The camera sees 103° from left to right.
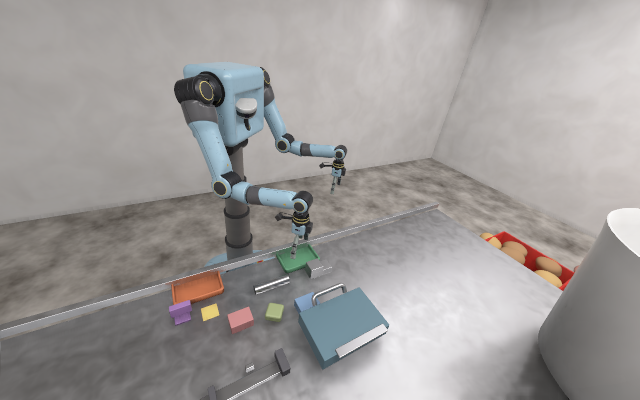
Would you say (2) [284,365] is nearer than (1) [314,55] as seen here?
Yes

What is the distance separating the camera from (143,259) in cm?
205.5

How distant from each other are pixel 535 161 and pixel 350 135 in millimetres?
2506

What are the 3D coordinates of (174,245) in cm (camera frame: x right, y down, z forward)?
(-126.2, 39.5, 222.0)

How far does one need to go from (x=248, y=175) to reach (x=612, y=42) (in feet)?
13.759

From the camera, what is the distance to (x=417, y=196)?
3468mm

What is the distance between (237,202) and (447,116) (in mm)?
4262

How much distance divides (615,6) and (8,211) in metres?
6.072

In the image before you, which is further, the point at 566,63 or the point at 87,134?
the point at 566,63

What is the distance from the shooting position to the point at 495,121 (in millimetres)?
3774

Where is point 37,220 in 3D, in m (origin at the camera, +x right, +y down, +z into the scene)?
(-2.527, 0.183, 2.290)

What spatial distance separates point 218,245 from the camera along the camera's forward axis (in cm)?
227.9

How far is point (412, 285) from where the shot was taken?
1.047m

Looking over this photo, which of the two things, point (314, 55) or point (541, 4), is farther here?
point (541, 4)

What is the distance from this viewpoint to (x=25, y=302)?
1657mm

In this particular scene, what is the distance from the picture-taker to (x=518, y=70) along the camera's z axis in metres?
3.425

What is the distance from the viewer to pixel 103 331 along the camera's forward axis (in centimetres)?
76.3

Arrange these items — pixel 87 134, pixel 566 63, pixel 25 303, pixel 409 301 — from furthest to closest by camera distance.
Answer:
1. pixel 566 63
2. pixel 87 134
3. pixel 25 303
4. pixel 409 301

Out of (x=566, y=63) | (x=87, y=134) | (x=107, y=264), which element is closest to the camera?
(x=107, y=264)

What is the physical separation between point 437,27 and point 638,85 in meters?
2.164

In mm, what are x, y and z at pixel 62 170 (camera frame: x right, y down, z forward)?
(-2229, -255, 2216)

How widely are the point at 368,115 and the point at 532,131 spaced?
2.179 meters

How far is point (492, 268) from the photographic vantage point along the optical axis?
1.187 m
